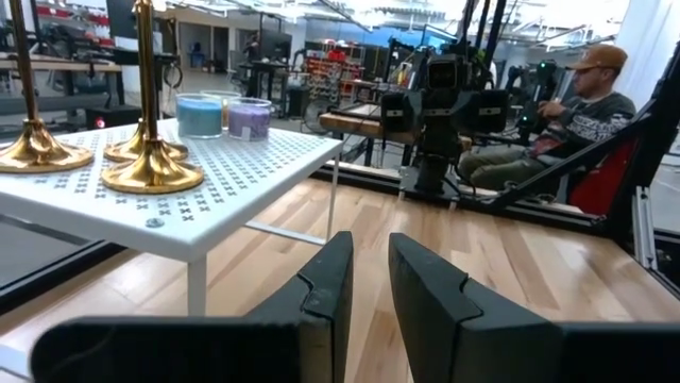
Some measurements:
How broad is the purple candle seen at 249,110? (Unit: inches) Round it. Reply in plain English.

Measured across, the purple candle seen at 249,110 comes to 2 in.

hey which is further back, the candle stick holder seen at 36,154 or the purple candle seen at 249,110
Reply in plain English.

Measured from the camera, the farther of the candle stick holder seen at 36,154 and the purple candle seen at 249,110 is the purple candle.

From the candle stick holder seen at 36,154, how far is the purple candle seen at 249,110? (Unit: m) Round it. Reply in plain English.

As the crow flies, the candle stick holder seen at 36,154 to the purple candle seen at 249,110 is 0.21 m.

